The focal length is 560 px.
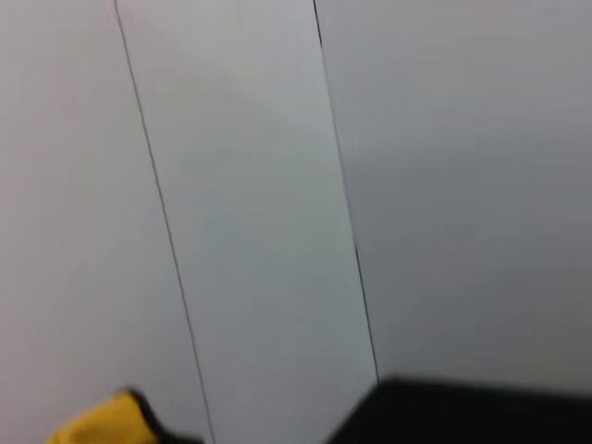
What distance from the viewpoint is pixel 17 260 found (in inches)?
18.38

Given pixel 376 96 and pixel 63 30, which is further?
pixel 376 96

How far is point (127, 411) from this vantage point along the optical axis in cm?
43.5

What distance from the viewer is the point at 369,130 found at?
2.782ft

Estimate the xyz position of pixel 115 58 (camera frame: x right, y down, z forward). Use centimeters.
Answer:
(-17.0, -16.2, 55.4)

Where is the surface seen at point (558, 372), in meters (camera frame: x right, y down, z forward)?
(0.382, 0.211, 0.810)

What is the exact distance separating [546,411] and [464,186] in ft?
1.057

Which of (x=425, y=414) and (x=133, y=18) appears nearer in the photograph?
(x=133, y=18)

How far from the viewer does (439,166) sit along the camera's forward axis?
2.673ft

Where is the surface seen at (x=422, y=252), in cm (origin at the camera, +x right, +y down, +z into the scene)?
(20.1, 4.2, 85.8)

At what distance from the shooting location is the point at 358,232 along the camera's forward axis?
89.7 centimetres

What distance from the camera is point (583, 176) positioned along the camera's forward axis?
2.417 ft

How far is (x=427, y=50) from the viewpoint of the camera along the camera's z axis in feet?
2.567

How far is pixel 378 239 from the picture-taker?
88.5 cm

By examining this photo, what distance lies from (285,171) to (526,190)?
0.328 meters

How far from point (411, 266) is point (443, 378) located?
0.186 metres

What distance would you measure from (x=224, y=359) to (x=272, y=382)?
0.097 metres

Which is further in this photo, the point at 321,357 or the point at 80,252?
the point at 321,357

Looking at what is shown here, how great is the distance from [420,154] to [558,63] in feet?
0.681

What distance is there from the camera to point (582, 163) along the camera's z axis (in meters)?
0.733

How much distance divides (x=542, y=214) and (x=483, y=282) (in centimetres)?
12.9
